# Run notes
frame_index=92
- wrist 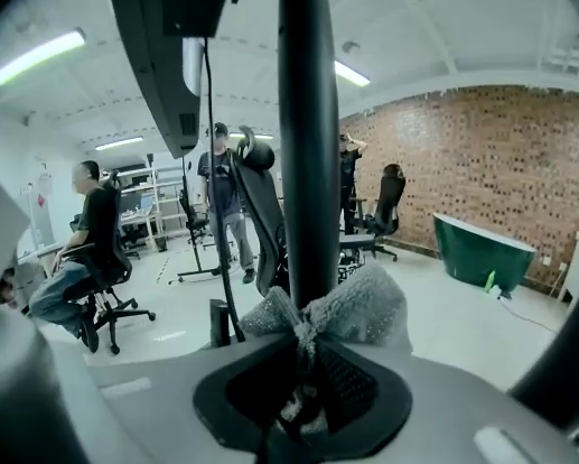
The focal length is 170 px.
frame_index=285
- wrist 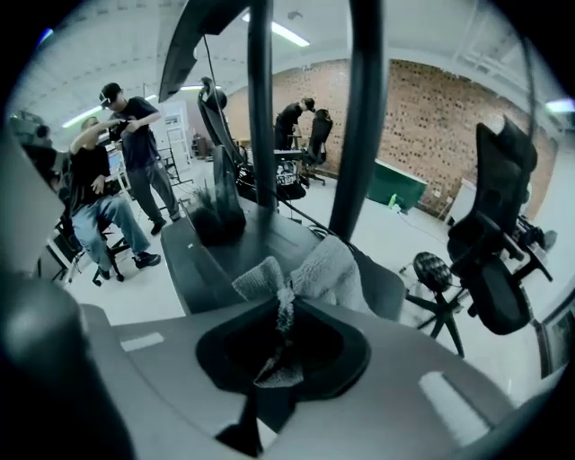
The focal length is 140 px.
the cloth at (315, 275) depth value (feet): 0.3
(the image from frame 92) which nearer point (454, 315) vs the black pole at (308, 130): black pole at (308, 130)
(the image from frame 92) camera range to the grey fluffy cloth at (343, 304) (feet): 0.3
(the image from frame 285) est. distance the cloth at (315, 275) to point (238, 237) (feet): 0.6
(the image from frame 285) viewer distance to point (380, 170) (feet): 5.5
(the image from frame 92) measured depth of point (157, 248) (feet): 9.6
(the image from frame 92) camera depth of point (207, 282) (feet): 5.7
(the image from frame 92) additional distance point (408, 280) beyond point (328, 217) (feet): 4.5
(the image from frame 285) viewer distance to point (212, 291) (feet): 0.5
